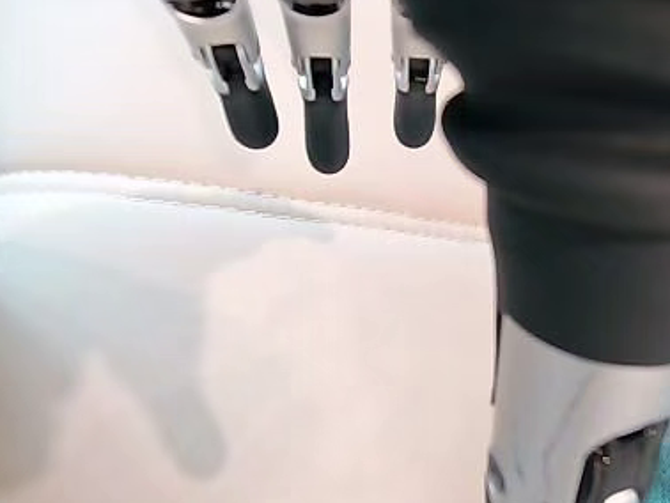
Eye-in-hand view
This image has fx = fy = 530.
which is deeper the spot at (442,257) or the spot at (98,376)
spot at (442,257)
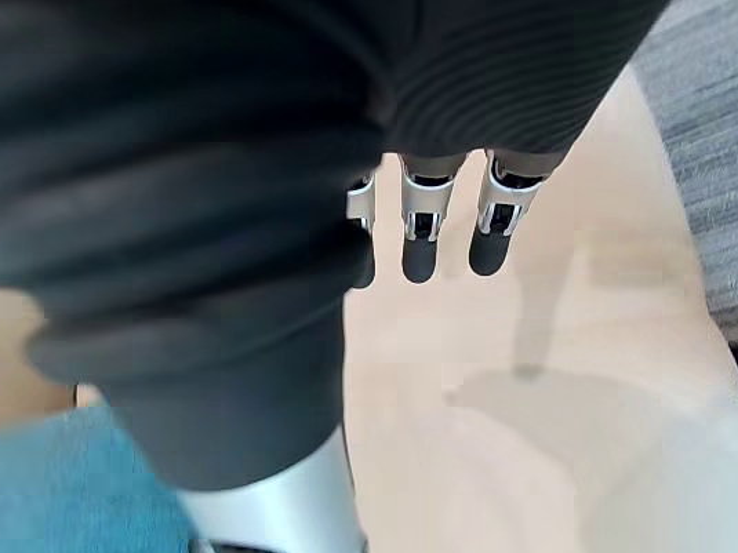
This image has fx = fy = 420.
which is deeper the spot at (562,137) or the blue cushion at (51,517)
blue cushion at (51,517)
